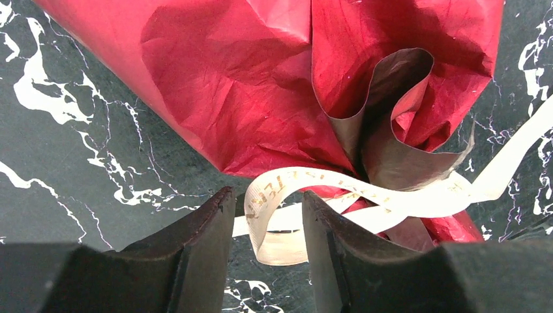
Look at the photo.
required lateral move for the cream ribbon = right
required lateral move for the red paper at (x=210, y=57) = left
the cream ribbon forward separation from fingertips along the tool axis = 0.8 cm
approach-axis distance from the jaw tips to the red paper = 2.8 cm
